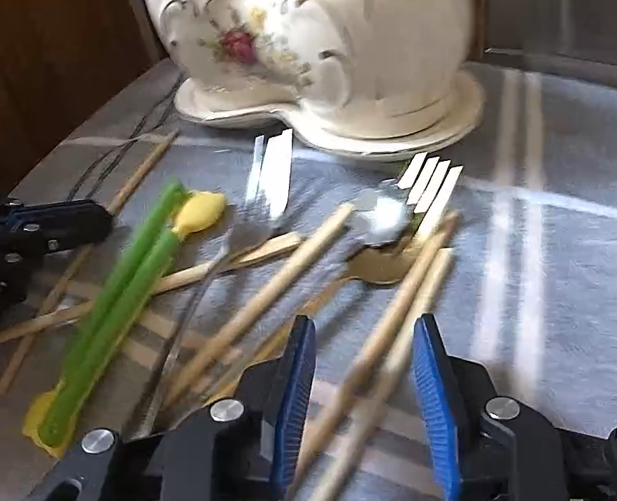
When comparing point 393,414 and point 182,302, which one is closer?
point 393,414

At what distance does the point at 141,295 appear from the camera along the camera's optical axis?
171 millimetres

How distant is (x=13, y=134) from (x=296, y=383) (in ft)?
1.543

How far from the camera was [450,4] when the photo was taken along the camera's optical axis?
0.142 meters

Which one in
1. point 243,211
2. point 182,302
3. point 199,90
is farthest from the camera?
point 199,90

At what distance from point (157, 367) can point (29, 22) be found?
453 millimetres

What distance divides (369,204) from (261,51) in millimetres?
86

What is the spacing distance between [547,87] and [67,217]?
28.2 cm

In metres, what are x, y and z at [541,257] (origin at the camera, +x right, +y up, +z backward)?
(0.091, -0.004, -0.153)

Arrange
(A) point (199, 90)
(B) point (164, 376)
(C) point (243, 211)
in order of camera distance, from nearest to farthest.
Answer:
(B) point (164, 376), (C) point (243, 211), (A) point (199, 90)

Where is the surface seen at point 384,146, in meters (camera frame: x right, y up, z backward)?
(0.032, 0.044, -0.179)

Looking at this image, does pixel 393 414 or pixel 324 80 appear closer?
pixel 393 414

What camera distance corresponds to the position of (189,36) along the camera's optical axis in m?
0.189

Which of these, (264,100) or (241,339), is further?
(264,100)

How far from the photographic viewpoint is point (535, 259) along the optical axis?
0.501 ft

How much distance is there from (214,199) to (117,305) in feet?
0.223

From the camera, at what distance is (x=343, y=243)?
179 mm

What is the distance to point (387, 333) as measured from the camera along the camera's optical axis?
146 mm

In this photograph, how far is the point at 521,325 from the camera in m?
0.137

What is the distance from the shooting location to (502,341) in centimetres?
13.5

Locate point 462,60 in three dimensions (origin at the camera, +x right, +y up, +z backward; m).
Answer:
(0.067, 0.085, -0.171)

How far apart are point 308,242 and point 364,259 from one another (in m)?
0.025

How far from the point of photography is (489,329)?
139 mm
